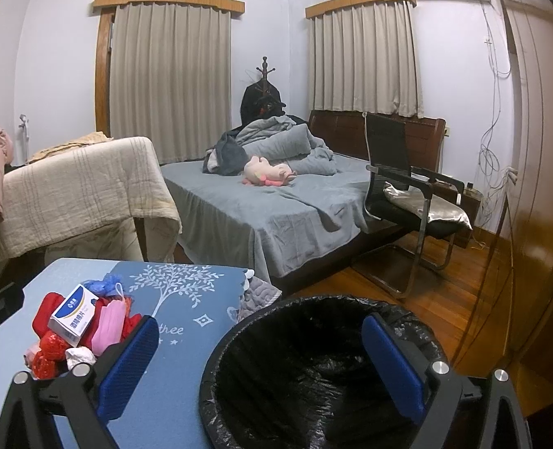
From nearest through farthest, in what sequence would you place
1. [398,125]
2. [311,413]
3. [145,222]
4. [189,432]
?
[189,432] → [311,413] → [145,222] → [398,125]

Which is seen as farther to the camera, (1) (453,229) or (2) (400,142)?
(2) (400,142)

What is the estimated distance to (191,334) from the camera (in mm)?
356

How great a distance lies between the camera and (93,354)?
0.249 meters

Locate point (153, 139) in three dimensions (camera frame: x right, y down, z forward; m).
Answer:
(-1.336, -0.962, 2.434)

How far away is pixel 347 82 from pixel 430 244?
2045 millimetres

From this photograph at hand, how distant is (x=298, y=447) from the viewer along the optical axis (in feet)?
0.936

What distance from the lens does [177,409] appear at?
23.2cm

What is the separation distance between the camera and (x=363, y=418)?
0.302 m

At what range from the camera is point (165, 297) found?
44.1 centimetres

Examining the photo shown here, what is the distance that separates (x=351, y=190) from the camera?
4.687 ft

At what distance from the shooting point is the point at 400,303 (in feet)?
3.853

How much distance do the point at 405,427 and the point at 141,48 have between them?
3.228 metres

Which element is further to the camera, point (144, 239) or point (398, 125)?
point (398, 125)

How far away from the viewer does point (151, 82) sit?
218.0 centimetres

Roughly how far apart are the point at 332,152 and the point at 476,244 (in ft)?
5.369

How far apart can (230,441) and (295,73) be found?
387.3cm

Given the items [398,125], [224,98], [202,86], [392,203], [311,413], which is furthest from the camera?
[224,98]

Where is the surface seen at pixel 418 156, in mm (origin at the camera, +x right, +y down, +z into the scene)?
(1409, -695, 2160)

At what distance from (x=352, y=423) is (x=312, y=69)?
3569 millimetres

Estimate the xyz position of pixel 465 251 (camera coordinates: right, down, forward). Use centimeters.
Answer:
(165.7, 19.5, 172.7)

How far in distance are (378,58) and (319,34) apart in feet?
3.277

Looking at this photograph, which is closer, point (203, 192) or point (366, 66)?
point (203, 192)
